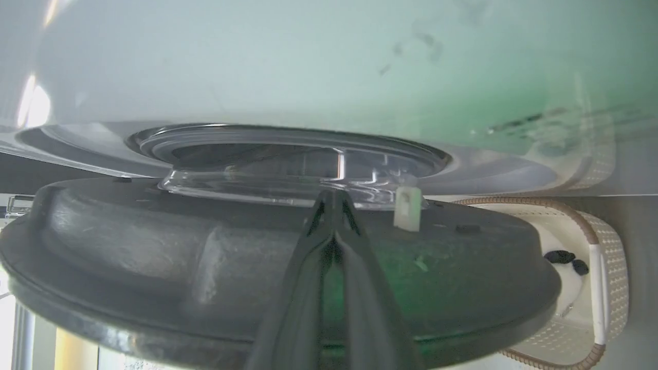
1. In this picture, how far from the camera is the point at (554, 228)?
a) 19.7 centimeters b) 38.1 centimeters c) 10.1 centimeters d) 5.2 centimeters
b)
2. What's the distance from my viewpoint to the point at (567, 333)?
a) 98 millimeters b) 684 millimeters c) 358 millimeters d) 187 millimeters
c)
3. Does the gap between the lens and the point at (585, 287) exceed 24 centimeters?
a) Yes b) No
a)
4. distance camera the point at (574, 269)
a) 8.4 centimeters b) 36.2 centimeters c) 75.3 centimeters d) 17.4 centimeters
b)
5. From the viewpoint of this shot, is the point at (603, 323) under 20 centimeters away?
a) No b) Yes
a)
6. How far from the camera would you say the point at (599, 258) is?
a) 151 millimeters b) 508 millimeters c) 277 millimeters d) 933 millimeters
c)
